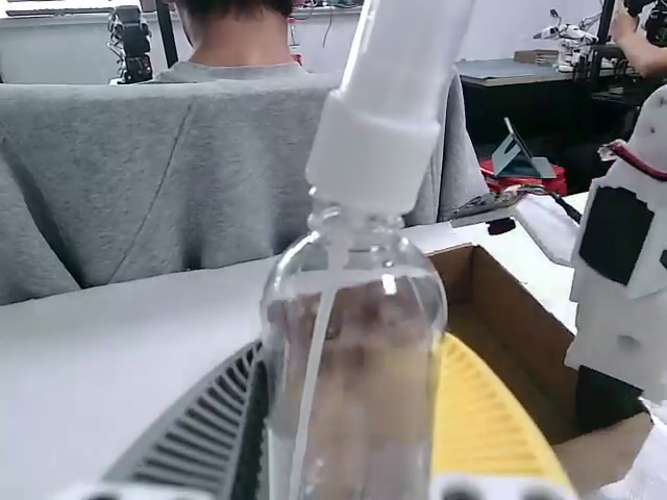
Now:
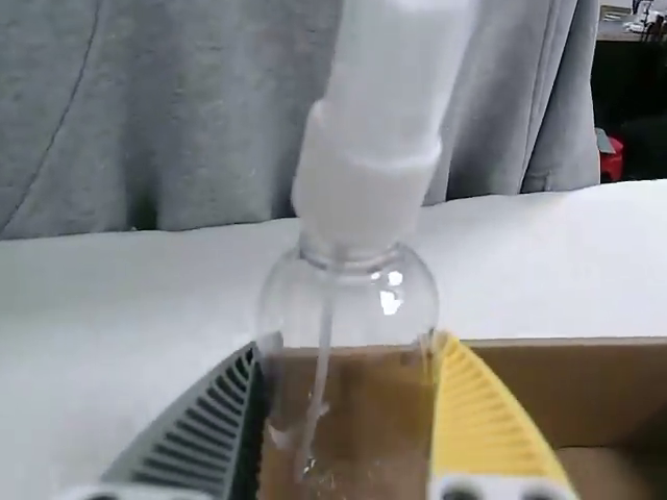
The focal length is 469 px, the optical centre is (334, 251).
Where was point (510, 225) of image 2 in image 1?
[430, 244]
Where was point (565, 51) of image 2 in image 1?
[447, 132]
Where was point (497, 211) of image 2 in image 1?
[423, 236]
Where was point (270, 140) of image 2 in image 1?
[270, 206]
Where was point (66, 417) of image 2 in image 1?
[179, 364]
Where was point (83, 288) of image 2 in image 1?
[168, 305]
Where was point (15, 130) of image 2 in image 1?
[122, 216]
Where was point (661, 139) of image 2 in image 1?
[593, 162]
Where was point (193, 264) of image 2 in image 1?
[230, 286]
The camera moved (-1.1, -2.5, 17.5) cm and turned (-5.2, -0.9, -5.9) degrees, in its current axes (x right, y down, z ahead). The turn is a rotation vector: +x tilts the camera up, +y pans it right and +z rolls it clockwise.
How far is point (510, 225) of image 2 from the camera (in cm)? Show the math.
Same point in image 1: (430, 244)
Lens distortion: small
Corrected for the turn = (430, 244) rotated by (5.2, 0.9, 5.9) degrees = (441, 212)
Disparity in x = 441 - 510 = -69 px
Pixels from centre = 441 - 334 = 107 px
Depth = (focal length * move right - pixels from centre * move ahead) / disparity = (469 * (-1.1) - 107 * 17.5) / (-69) = (-515.9 - 1872.5) / (-69) = -2388.4 / (-69) = 34.6 cm
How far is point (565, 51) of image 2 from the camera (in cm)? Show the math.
Same point in image 1: (447, 132)
Lens distortion: small
Corrected for the turn = (447, 132) rotated by (5.2, 0.9, 5.9) degrees = (472, 98)
Disparity in x = 472 - 565 = -93 px
Pixels from centre = 472 - 334 = 138 px
Depth = (focal length * move right - pixels from centre * move ahead) / disparity = (469 * (-1.1) - 138 * 17.5) / (-93) = (-515.9 - 2415) / (-93) = -2930.9 / (-93) = 31.5 cm
